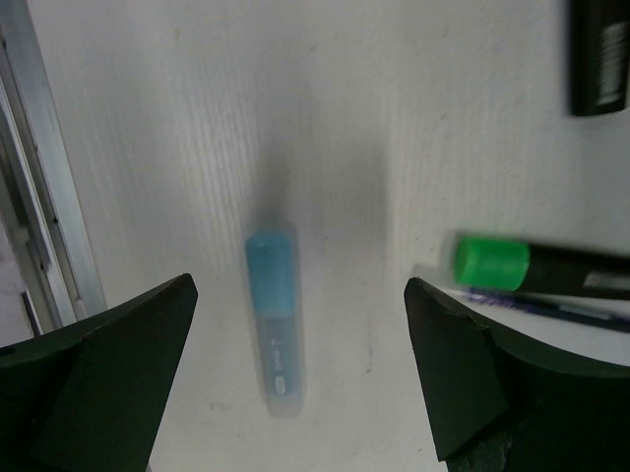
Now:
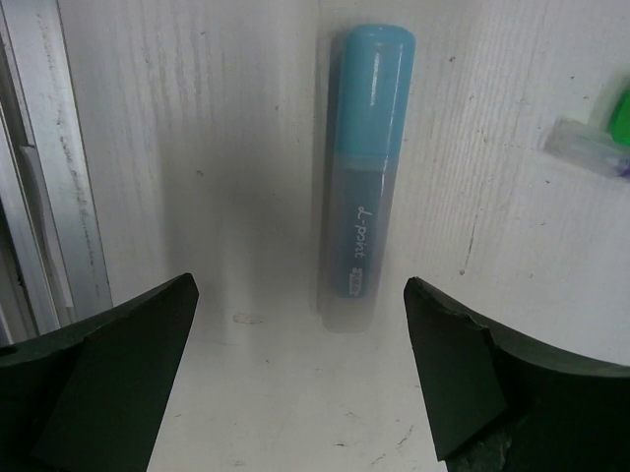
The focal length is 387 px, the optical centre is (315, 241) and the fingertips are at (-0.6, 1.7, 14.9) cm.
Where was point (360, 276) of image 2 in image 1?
[283, 381]
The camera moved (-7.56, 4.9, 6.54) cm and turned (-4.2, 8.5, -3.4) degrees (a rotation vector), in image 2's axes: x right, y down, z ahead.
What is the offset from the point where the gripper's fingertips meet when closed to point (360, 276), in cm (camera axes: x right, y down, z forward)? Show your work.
Match in image 1: (283, 381)
Lens distortion: small
Corrected for the turn = (283, 381) rotated by (4.2, -8.5, 3.4) degrees = (218, 349)
Parallax in x = 218 - 360 = -142 px
Pixels from centre = 218 - 315 = -97 px
Depth = (focal length * move right - pixels from centre * move ahead) / parallax = (387 * (-7.56) - (-97) * 6.54) / (-142) = (-2925.72 - (-634.38)) / (-142) = -2291.34 / (-142) = 16.1 cm
Right of the camera = (x - centre x) * depth / focal length = (360 - 315) * 16.1 / 387 = 1.9 cm
Down from the camera = (y - centre y) * depth / focal length = (276 - 241) * 16.1 / 387 = 1.5 cm
From the fingertips = (right, down, depth) - fingertips = (1.9, 1.5, 16.1) - (-0.6, 1.7, 14.9) = (2.5, -0.2, 1.2) cm
Would the fingertips close on that exact spot? maybe
